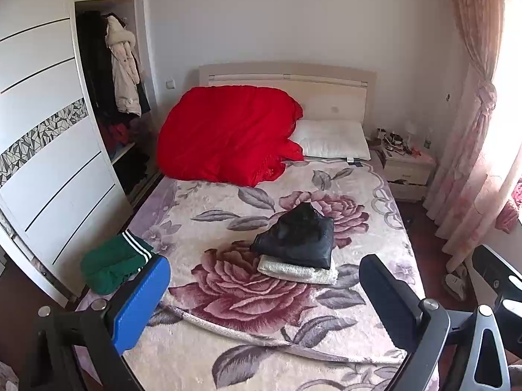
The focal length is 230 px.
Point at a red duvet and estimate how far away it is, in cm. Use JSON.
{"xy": [224, 134], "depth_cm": 108.4}
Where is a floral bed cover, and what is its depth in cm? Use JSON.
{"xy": [246, 344], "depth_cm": 45.8}
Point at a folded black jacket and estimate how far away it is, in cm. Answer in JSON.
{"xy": [297, 239], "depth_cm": 63.9}
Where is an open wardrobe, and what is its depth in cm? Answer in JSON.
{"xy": [113, 84], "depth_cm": 113.7}
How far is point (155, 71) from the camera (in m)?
1.381
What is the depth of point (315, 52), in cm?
118.9
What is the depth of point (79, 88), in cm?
81.6
